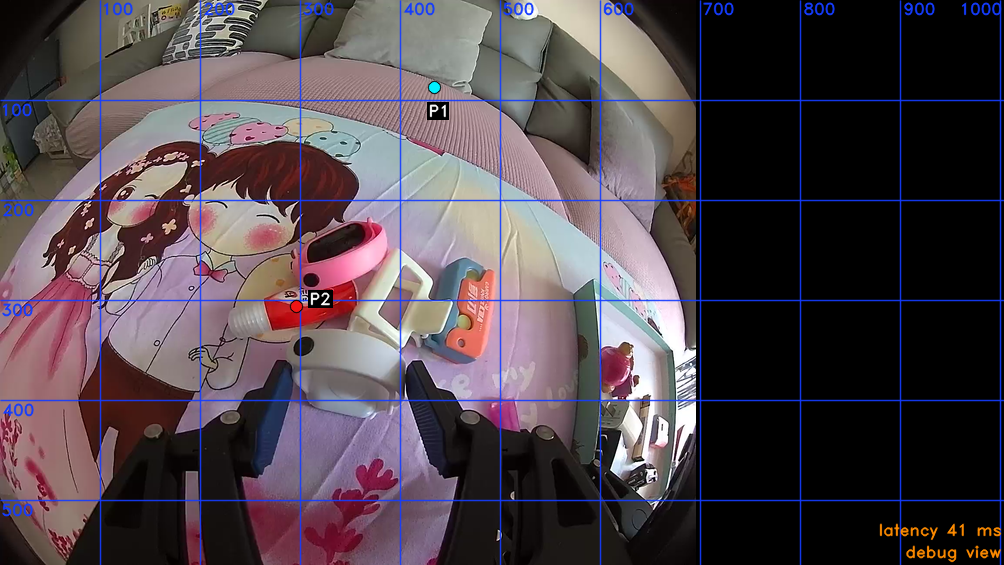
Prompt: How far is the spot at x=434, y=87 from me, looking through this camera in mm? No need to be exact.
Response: 443 mm

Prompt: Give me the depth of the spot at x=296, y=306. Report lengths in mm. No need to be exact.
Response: 143 mm

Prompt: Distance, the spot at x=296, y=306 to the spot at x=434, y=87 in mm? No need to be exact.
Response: 619 mm

